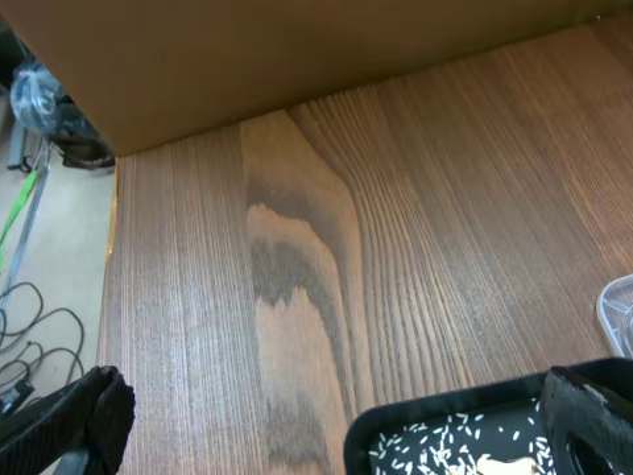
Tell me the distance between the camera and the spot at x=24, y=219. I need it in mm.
~1619 mm.
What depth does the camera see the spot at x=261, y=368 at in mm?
~329 mm.
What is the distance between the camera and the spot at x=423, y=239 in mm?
~347 mm.
